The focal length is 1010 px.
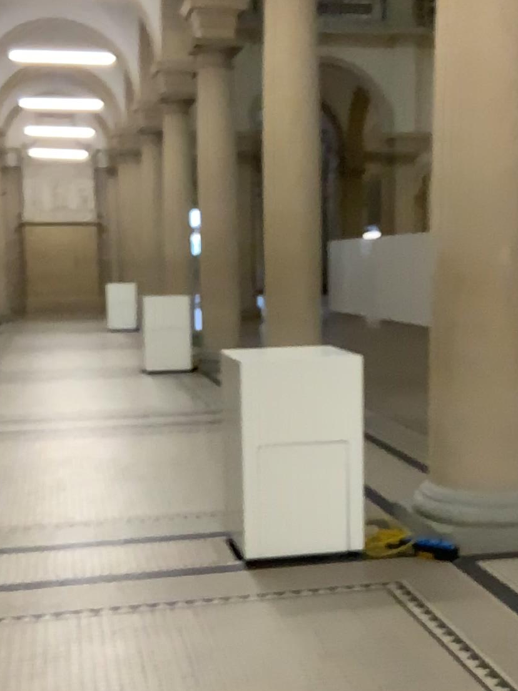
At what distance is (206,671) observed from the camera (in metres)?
3.56

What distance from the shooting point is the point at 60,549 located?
193 inches

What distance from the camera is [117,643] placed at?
383 centimetres

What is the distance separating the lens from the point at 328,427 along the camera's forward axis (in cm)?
486

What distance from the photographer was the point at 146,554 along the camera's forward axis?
16.0 feet

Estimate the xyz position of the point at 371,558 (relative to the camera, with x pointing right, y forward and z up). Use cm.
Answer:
(54, 481, -103)

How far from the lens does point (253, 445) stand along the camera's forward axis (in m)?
4.78

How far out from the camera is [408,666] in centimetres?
357

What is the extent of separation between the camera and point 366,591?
4.36 metres

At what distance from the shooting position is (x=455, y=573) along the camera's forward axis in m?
4.58
